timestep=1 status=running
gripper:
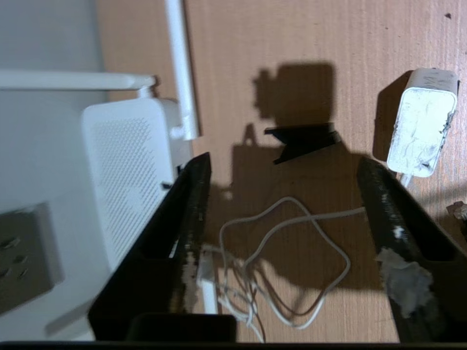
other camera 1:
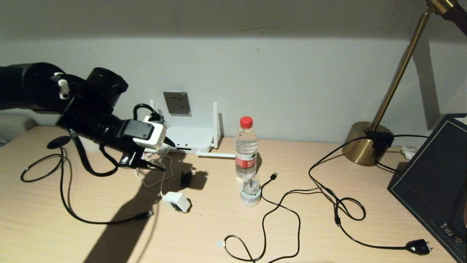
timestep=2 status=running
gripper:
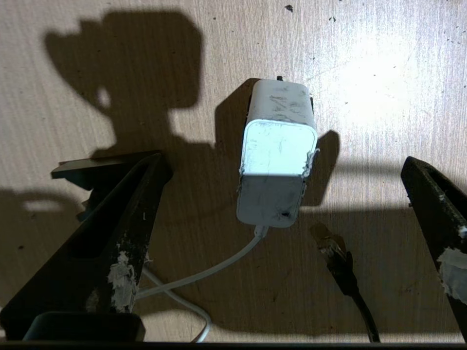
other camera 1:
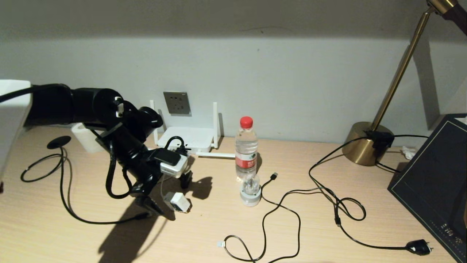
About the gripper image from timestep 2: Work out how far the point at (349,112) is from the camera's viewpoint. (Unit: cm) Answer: Approximately 18.3 cm.
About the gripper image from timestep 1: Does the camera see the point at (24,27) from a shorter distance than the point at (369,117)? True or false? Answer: False.
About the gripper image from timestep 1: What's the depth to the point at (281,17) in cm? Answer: Approximately 27.0 cm.
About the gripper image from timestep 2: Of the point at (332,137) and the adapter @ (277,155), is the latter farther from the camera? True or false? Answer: False.
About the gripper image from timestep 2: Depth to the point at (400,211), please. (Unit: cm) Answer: Approximately 19.5 cm.
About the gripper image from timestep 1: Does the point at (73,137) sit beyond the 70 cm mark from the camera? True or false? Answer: False.
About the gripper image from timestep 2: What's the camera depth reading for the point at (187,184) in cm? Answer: Approximately 20.6 cm.
